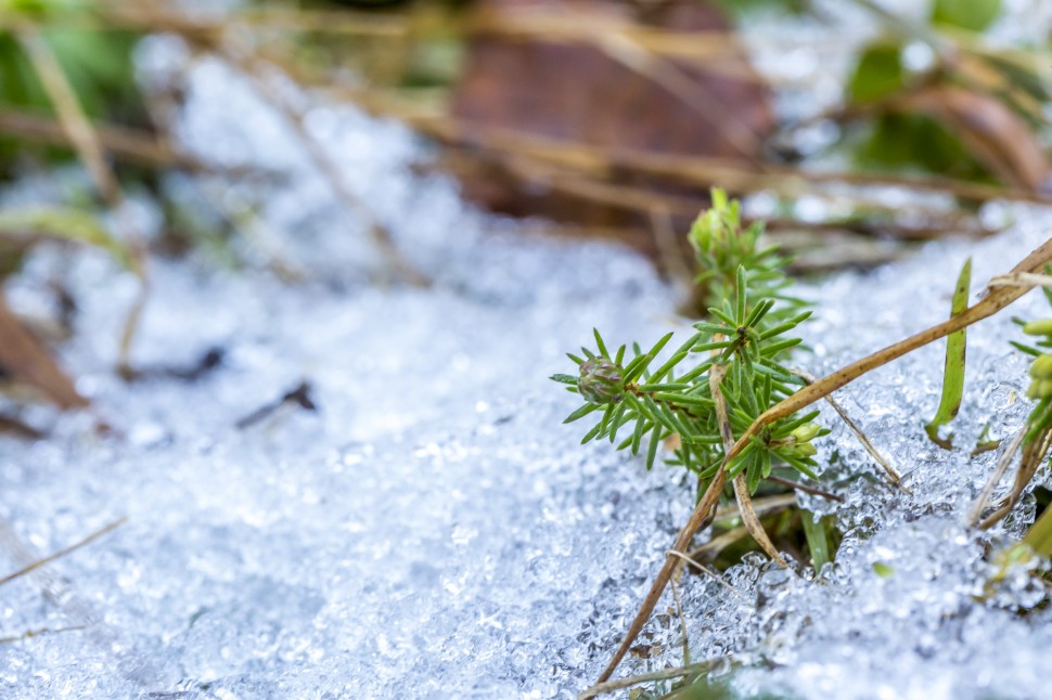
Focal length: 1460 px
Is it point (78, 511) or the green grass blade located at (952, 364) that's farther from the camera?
Point (78, 511).
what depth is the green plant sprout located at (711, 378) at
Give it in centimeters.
Around 30.3 cm.
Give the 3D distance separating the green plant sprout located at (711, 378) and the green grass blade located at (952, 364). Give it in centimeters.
Around 5.0 cm.
